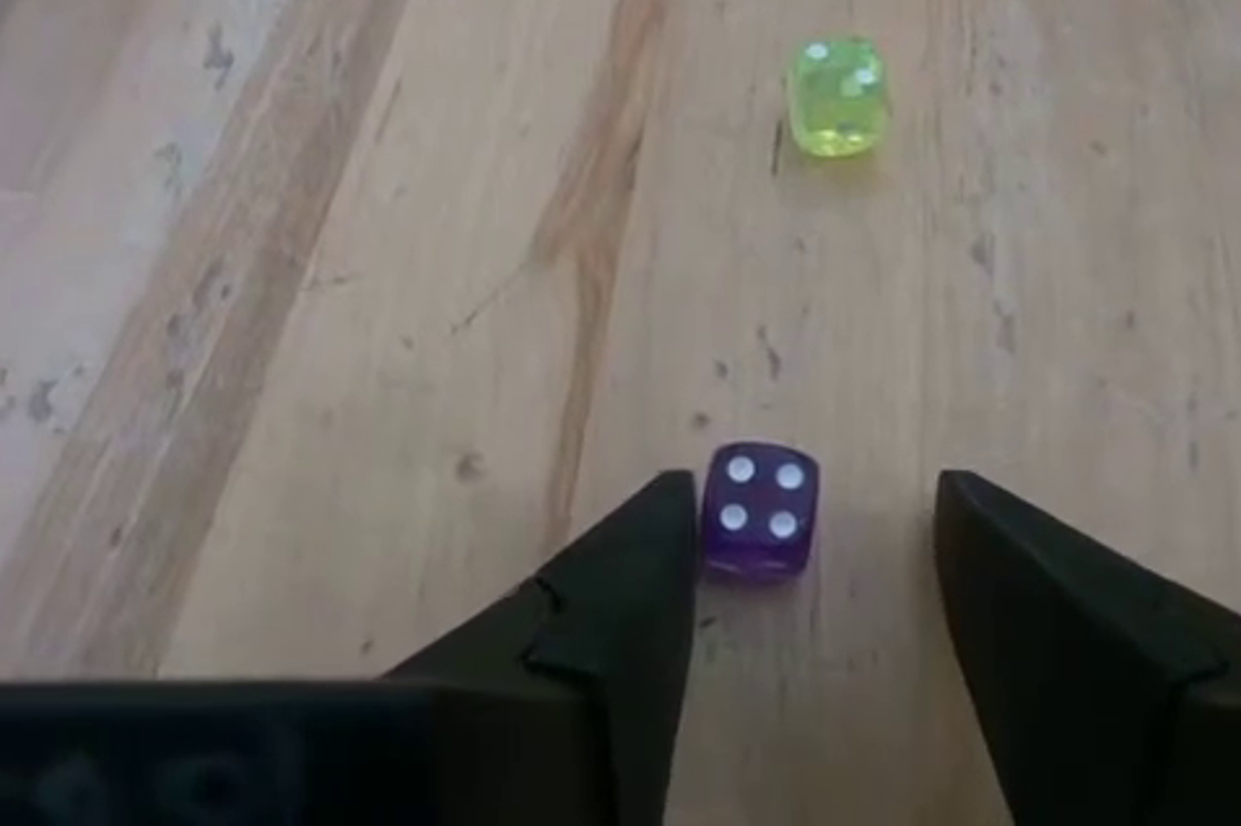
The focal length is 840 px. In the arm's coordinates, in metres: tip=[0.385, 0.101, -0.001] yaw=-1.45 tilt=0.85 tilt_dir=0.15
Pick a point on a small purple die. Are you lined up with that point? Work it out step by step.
Small purple die: at (759, 515)
Where the gripper would land if lowered vertically: (812, 505)
Gap right in the picture ≈ -0.006 m
Gap up in the picture ≈ -0.003 m
Picture right, in the arm's axes = (cos(yaw), sin(yaw)) = (cos(-1.45), sin(-1.45)) = (0.121, -0.993)
Picture up, in the arm's axes = (-sin(yaw), cos(yaw)) = (0.993, 0.121)
Move = gap right × picture right + gap up × picture up = -0.006 × (0.121, -0.993) + (-0.003) × (0.993, 0.121) = (-0.004, 0.006) m
Goal = tip + move = (0.385, 0.101) + (-0.004, 0.006) = (0.381, 0.107) m
Distance to move = √((-0.004)² + 0.006²) = 0.007 m
Lined up (within 0.02 m)? 0.007 < 0.02, so yes
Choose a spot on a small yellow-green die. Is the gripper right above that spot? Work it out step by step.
Small yellow-green die: at (837, 92)
Where the gripper would land if lowered vertically: (812, 505)
Gap right in the picture ≈ 0.006 m
Gap up in the picture ≈ 0.062 m
Picture right, in the arm's axes = (cos(yaw), sin(yaw)) = (cos(-1.45), sin(-1.45)) = (0.121, -0.993)
Picture up, in the arm's axes = (-sin(yaw), cos(yaw)) = (0.993, 0.121)
Move = gap right × picture right + gap up × picture up = 0.006 × (0.121, -0.993) + 0.062 × (0.993, 0.121) = (0.062, 0.002) m
Goal = tip + move = (0.385, 0.101) + (0.062, 0.002) = (0.447, 0.103) m
Distance to move = √(0.062² + 0.002²) = 0.062 m
Lined up (within 0.02 m)? 0.062 ≥ 0.02, so no
